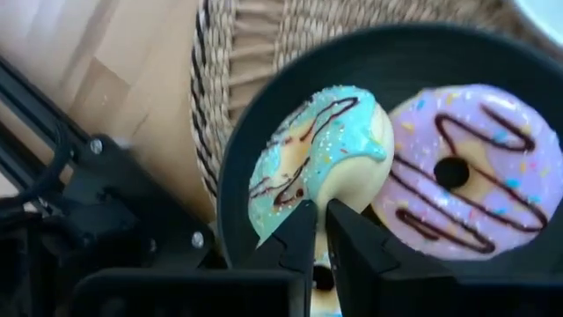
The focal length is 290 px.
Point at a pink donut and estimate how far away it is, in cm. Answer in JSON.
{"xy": [468, 124], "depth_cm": 12.9}
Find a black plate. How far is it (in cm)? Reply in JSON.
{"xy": [396, 60], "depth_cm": 14.8}
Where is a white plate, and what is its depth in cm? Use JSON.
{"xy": [550, 27], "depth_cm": 12.6}
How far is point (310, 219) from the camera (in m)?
0.08
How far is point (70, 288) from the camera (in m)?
0.15
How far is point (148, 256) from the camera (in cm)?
19.8
